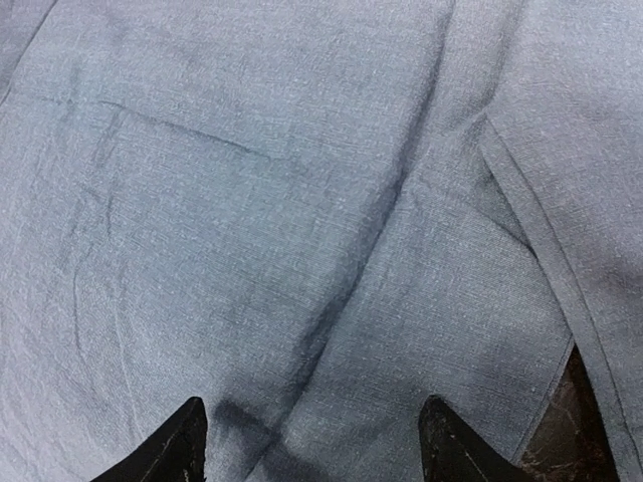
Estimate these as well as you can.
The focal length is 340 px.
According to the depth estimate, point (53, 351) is 11.7 cm from the camera.
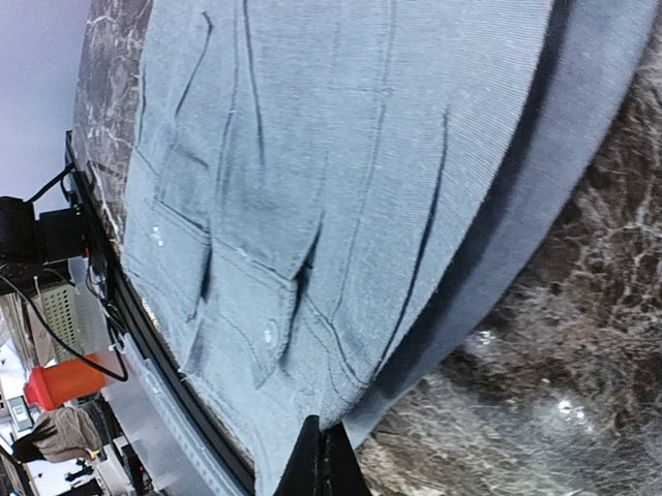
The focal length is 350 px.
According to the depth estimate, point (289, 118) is 11.6 cm from the camera.
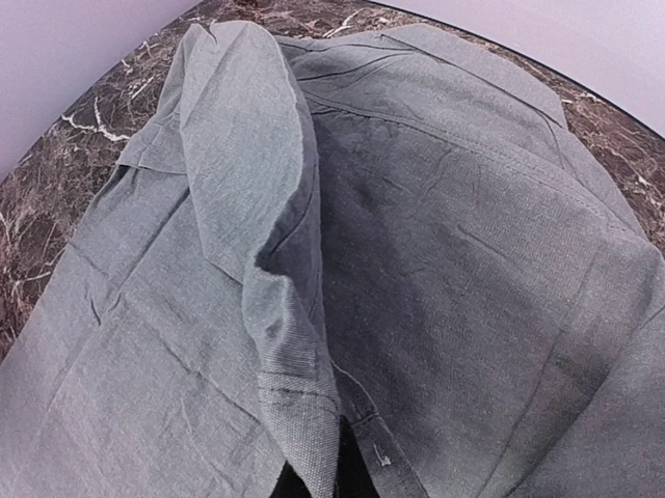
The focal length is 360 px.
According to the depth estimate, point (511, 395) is 16.0 cm from the camera.
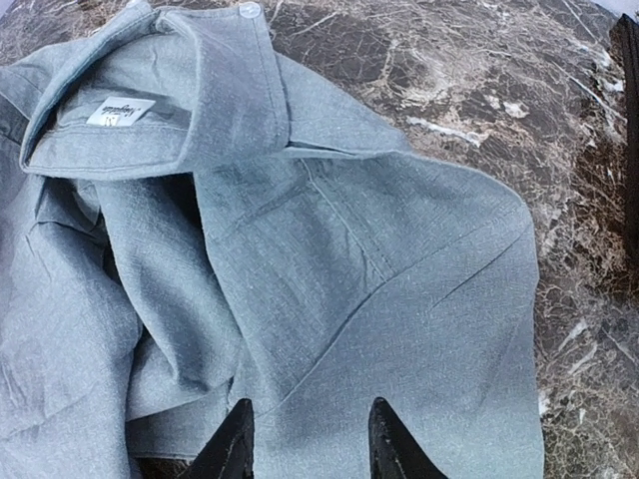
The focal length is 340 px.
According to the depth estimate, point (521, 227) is 15.2 cm from the camera.
